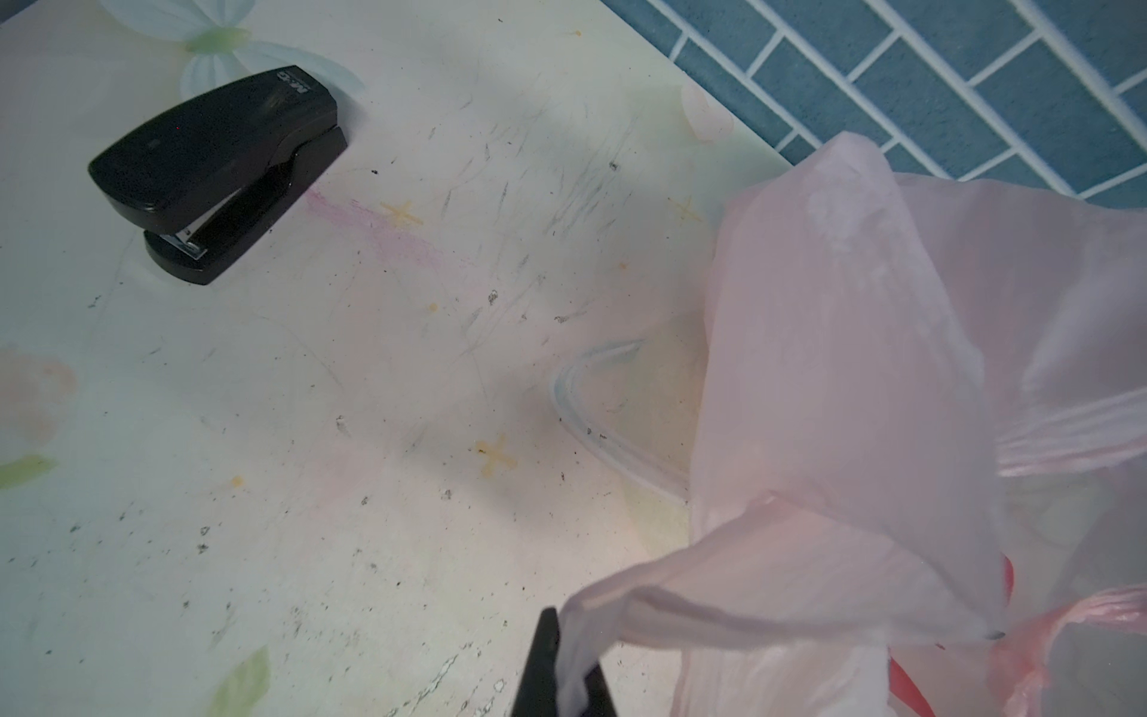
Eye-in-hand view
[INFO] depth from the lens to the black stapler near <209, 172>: 16 cm.
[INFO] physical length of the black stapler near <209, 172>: 10 cm.
